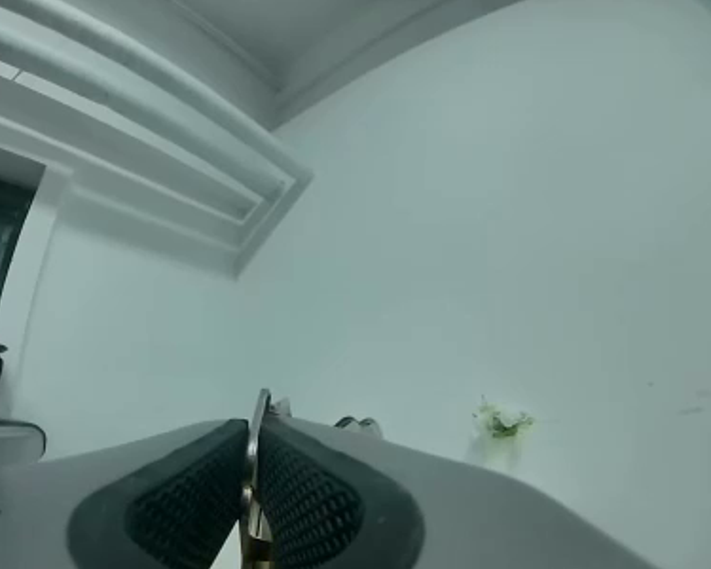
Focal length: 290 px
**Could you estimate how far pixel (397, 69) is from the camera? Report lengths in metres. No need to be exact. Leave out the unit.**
1.21

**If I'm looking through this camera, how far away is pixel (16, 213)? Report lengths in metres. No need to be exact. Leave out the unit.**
0.67

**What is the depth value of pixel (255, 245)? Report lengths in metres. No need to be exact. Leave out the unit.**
1.42

